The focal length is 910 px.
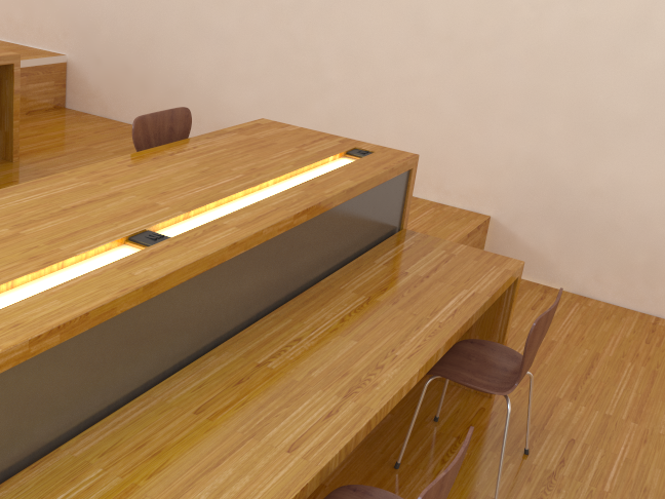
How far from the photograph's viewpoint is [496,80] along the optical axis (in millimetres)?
5024

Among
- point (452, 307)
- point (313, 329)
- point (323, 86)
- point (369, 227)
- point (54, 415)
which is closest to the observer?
point (54, 415)

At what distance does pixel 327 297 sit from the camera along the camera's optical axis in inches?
121

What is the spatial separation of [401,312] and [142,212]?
93 cm

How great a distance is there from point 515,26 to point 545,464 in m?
2.48

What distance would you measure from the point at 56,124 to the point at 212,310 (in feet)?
12.4

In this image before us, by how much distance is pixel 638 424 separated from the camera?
3816 millimetres

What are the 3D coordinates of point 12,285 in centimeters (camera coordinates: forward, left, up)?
(212, 76, -9)

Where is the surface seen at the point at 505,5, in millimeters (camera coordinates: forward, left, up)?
(4899, -913, 1292)

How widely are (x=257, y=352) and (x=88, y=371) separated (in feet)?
2.07

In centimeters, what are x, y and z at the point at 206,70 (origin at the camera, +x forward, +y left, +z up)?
(581, 81, 115)

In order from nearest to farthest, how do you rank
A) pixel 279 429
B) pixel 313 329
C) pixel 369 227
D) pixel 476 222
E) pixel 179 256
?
pixel 279 429 → pixel 179 256 → pixel 313 329 → pixel 369 227 → pixel 476 222

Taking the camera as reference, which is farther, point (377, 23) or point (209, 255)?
point (377, 23)

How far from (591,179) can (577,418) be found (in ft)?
5.28

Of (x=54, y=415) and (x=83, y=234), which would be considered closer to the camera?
(x=54, y=415)

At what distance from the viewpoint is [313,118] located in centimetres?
557

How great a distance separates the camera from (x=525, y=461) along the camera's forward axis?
342cm

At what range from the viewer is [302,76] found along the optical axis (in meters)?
5.53

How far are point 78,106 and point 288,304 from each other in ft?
13.0

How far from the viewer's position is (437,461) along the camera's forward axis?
10.9ft

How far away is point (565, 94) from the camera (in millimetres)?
4886

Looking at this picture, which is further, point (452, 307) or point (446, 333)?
point (452, 307)

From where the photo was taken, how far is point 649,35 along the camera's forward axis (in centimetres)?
464
